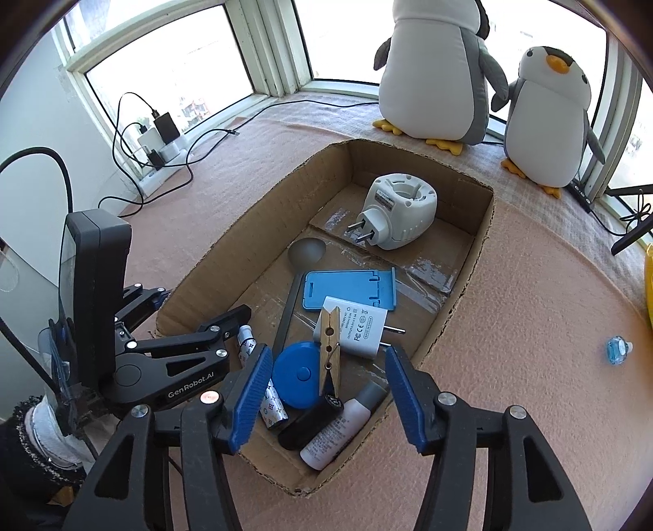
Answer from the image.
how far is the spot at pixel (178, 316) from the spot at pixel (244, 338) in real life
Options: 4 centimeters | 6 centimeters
6 centimeters
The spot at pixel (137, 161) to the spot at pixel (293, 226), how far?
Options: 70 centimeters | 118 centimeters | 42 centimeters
42 centimeters
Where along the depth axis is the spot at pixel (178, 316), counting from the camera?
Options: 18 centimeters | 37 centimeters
18 centimeters
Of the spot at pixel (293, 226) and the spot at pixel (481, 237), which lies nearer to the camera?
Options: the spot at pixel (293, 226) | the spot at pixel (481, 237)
the spot at pixel (481, 237)
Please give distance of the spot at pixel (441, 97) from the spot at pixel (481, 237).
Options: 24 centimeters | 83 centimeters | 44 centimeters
24 centimeters
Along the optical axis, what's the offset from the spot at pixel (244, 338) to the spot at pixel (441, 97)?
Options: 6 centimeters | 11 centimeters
6 centimeters
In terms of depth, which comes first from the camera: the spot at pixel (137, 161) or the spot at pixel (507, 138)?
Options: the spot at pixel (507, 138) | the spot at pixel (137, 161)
the spot at pixel (507, 138)
